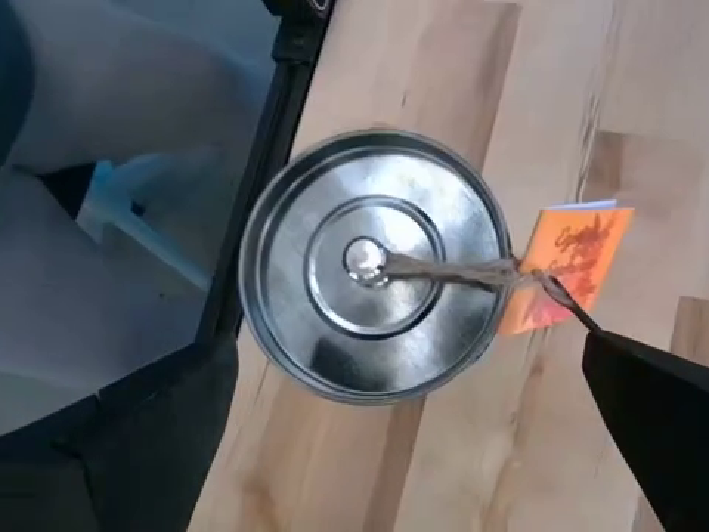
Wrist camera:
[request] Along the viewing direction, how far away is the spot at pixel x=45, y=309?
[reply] 57.7 cm
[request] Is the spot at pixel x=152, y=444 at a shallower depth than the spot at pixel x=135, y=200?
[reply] Yes
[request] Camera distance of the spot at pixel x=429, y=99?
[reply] 22.7 cm
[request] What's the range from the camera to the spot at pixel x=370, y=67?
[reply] 23.9 cm
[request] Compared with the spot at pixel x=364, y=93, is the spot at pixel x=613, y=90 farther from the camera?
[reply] No
